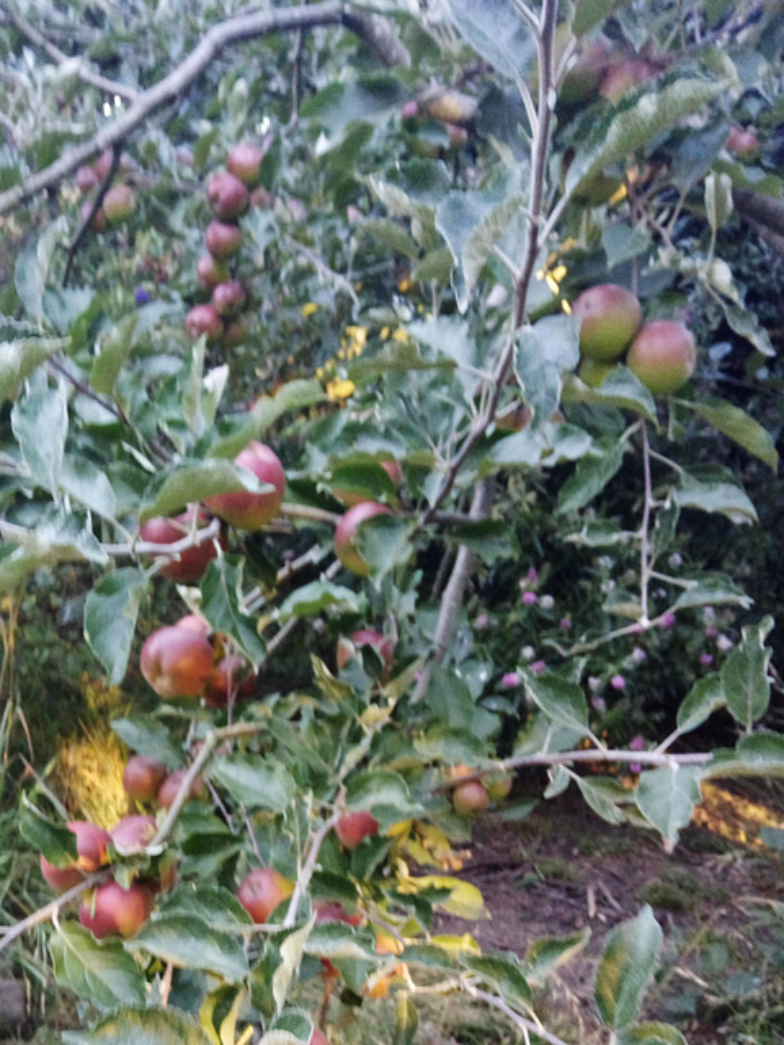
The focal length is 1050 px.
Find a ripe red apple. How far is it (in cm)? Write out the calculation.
Location: (253, 502)
Edges: (236, 526), (271, 451)
Apparent span = sqrt((271 - 236)^2 + (526 - 451)^2) = 83 px
Real span: about 5.9 cm
Distance from the camera = focal length * real span / apparent span = 1050 * 5.9 / 83 = 74.6 cm
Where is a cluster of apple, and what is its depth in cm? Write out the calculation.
Location: (226, 250)
Edges: (213, 343), (240, 144)
Apparent span = sqrt((240 - 213)^2 + (343 - 144)^2) = 201 px
Real span: about 25.9 cm
Distance from the camera = focal length * real span / apparent span = 1050 * 25.9 / 201 = 135.3 cm
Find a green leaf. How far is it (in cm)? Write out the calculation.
Location: (641, 120)
Edges: (567, 175), (716, 77)
Apparent span = sqrt((716 - 567)^2 + (175 - 77)^2) = 178 px
Real span: about 10.2 cm
Distance from the camera = focal length * real span / apparent span = 1050 * 10.2 / 178 = 60.2 cm
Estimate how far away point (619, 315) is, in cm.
87.6
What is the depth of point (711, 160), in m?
0.87
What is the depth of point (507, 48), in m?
0.67
